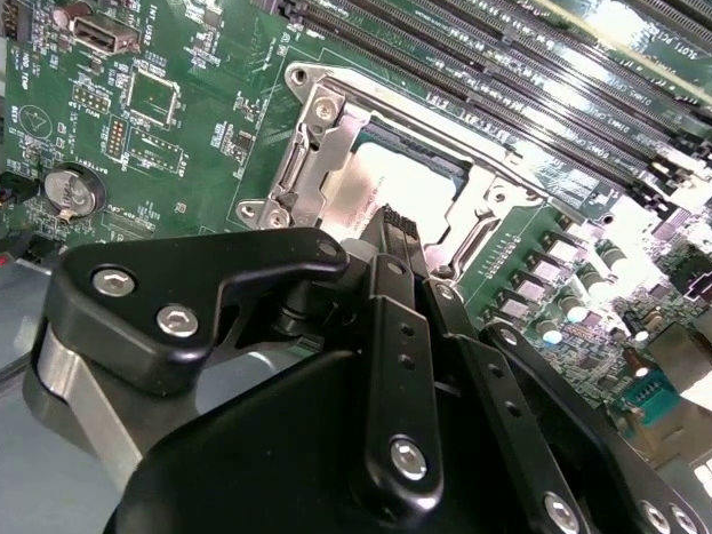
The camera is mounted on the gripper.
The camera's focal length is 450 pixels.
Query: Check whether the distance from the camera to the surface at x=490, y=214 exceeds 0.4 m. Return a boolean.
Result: false
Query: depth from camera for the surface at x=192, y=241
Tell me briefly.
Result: I'd say 0.092 m.
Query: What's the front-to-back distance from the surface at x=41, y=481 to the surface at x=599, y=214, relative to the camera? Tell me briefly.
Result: Just about 0.036 m.
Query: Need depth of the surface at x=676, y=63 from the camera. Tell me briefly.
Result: Estimated at 0.142 m.
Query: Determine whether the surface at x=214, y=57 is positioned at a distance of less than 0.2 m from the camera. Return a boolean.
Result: true
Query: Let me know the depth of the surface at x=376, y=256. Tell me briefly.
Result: About 0.123 m.
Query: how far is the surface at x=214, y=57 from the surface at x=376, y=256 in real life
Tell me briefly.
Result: Roughly 0.090 m.
